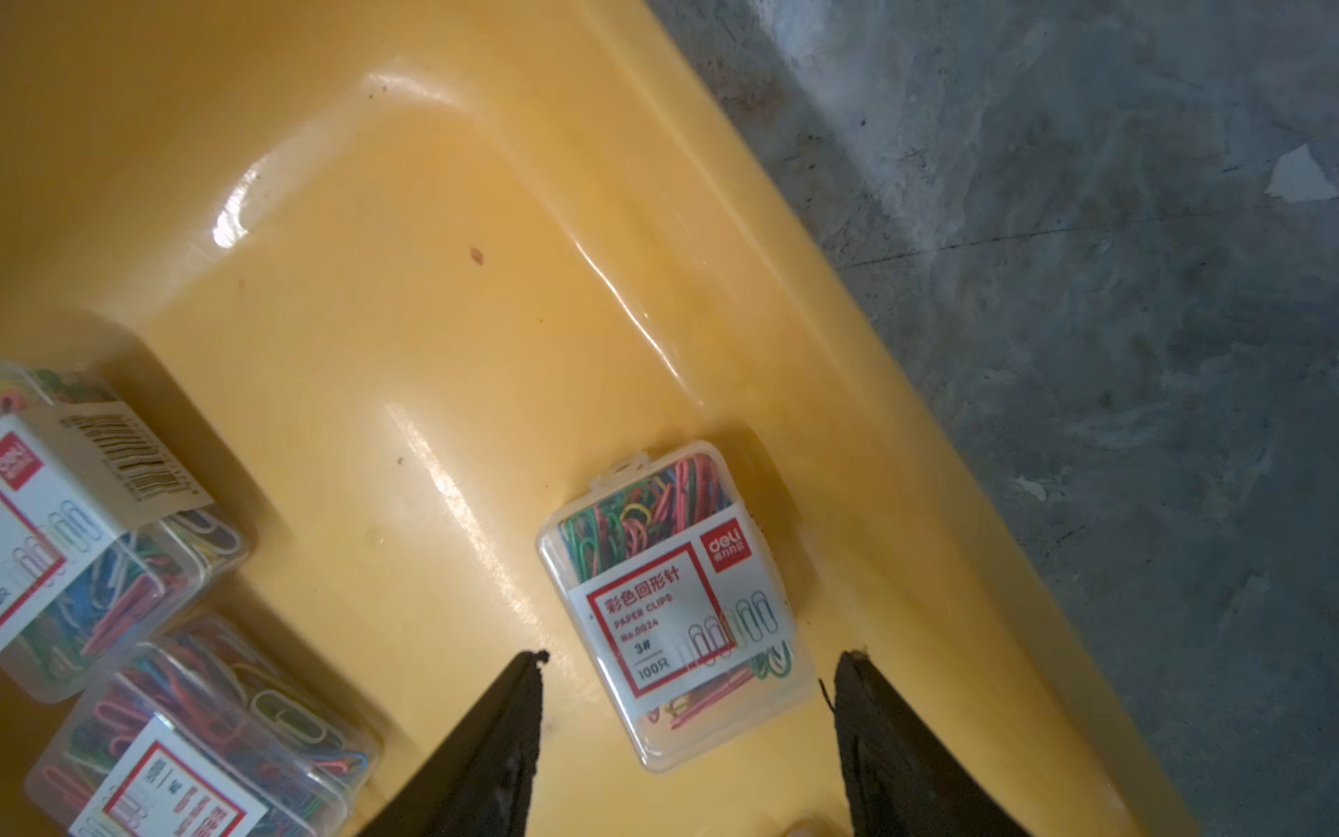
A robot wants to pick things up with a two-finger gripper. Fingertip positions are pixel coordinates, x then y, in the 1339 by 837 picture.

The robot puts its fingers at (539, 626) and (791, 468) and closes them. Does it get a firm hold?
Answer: No

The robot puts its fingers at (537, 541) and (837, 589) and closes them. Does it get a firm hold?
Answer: No

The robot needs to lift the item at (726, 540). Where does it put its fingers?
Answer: [[582, 679], [829, 608]]

